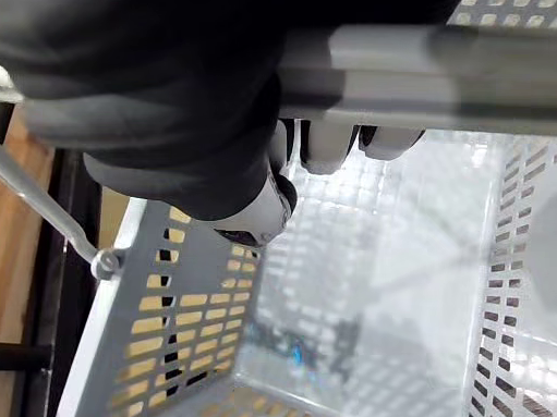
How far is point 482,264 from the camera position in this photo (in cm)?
27.9

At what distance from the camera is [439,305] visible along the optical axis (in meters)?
0.28

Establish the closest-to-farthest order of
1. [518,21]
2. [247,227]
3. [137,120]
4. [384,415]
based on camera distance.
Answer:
1. [137,120]
2. [247,227]
3. [518,21]
4. [384,415]

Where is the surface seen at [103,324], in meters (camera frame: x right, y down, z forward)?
(-0.096, 0.064, 0.179)

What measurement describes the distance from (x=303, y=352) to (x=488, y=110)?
29.5 cm

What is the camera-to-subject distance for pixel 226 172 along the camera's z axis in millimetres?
62

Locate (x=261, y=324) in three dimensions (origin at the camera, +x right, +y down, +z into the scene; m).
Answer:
(-0.017, 0.114, 0.321)

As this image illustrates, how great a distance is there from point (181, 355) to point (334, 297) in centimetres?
14.2

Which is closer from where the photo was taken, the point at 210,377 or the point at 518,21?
the point at 518,21

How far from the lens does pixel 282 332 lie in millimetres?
315

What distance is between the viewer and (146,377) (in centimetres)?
21.9

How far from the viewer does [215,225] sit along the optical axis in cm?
8.7

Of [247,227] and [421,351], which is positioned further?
[421,351]

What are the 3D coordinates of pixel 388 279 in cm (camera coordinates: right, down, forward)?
(10.0, 6.4, 30.0)

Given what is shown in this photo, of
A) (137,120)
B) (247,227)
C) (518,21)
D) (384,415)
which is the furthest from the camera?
(384,415)

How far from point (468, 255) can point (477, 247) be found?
0.01 m

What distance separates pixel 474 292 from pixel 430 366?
0.07 m

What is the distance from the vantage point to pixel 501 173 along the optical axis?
285 mm

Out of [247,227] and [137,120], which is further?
[247,227]

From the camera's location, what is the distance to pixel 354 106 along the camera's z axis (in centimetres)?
6.3

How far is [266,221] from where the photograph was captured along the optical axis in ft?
0.31

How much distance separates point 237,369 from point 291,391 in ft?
0.18

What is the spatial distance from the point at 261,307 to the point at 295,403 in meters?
0.09
